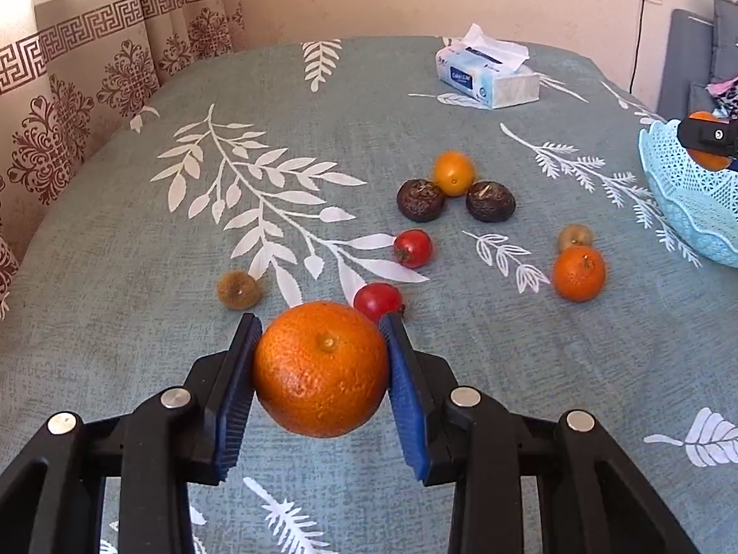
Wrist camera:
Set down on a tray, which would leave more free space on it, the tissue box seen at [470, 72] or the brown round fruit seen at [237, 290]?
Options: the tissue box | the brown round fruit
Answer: the brown round fruit
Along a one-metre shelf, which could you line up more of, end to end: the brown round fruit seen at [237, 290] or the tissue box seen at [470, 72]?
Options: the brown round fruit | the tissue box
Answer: the brown round fruit
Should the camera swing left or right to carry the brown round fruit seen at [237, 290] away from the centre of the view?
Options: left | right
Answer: right
